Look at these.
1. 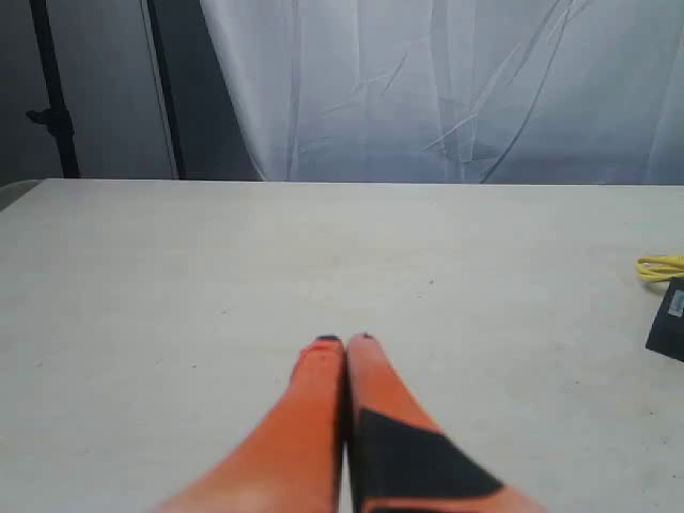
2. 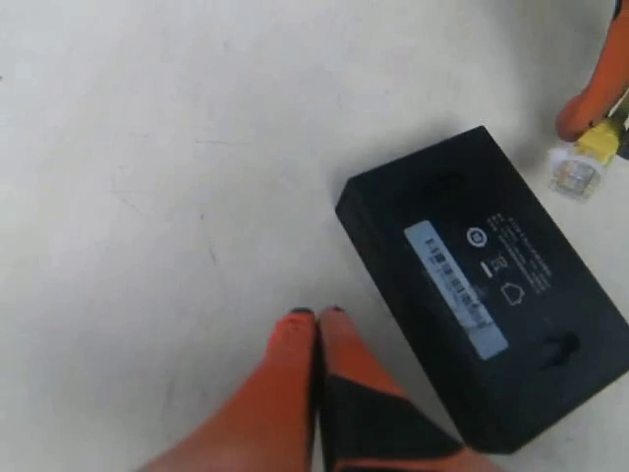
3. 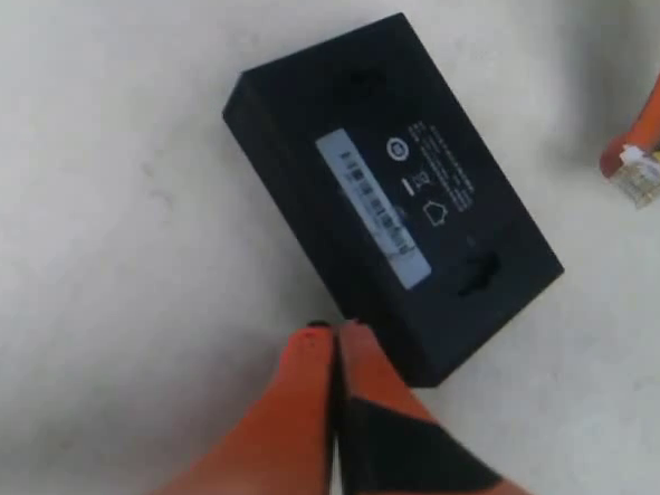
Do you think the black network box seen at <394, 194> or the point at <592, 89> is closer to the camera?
The black network box seen at <394, 194>

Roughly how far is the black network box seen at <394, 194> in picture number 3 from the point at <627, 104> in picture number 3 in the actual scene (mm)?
139 millimetres

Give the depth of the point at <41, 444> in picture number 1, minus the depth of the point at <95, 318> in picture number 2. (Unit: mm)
192 millimetres

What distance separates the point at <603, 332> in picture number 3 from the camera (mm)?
182 millimetres

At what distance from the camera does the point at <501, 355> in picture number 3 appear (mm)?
164 millimetres

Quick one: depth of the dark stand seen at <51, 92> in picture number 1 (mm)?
702 millimetres

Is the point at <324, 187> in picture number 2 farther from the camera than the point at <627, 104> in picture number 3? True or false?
False

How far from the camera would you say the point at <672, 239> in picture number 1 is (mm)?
563 millimetres

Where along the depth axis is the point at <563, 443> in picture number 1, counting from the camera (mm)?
335 millimetres

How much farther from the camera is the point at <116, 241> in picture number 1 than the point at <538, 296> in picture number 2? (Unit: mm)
420 millimetres

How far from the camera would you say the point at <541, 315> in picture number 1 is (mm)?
446 millimetres

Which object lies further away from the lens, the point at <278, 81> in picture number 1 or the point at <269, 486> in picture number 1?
The point at <278, 81> in picture number 1

